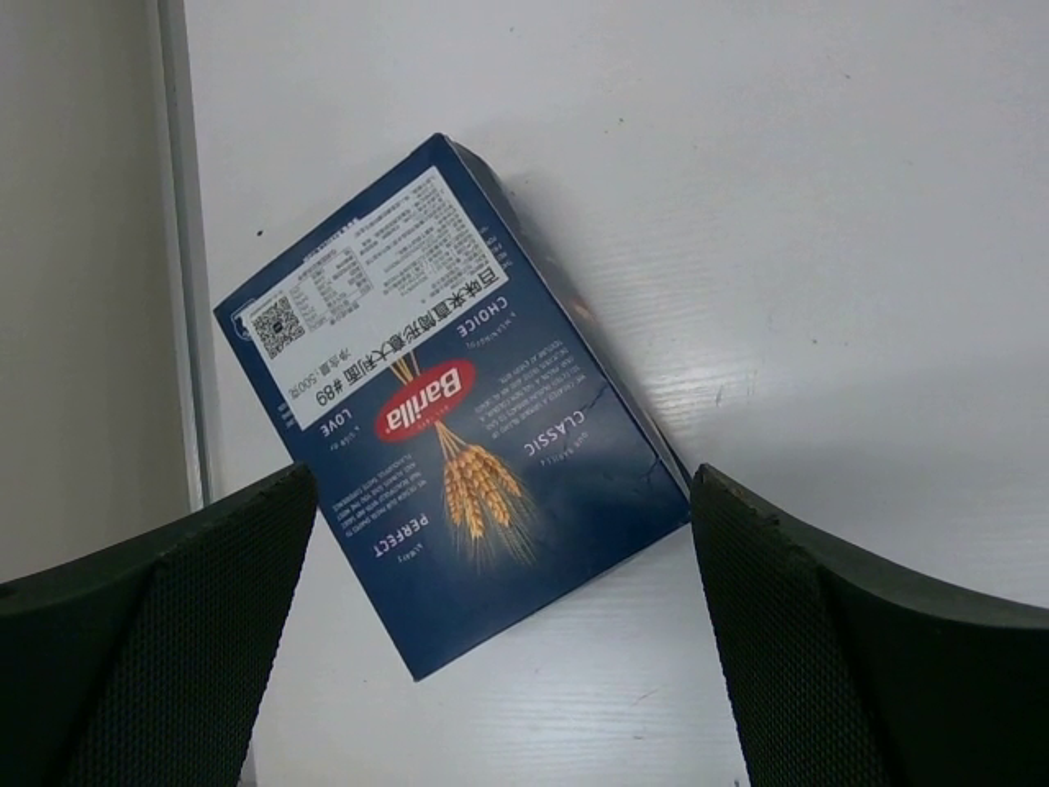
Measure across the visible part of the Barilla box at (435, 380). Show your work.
Real size ≈ 19.0 cm
Opposite edges: (336, 212), (560, 594)
Size in pixels = sqrt((560 - 336)^2 + (594 - 212)^2) = 443 px
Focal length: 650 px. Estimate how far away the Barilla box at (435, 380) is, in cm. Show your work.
Depth = focal length * real size / size in pixels = 650 * 19.0 / 443 = 27.9 cm
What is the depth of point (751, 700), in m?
0.106
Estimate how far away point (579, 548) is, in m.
0.250
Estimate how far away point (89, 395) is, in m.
0.378
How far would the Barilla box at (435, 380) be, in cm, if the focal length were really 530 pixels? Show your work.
Depth = focal length * real size / size in pixels = 530 * 19.0 / 443 = 22.7 cm
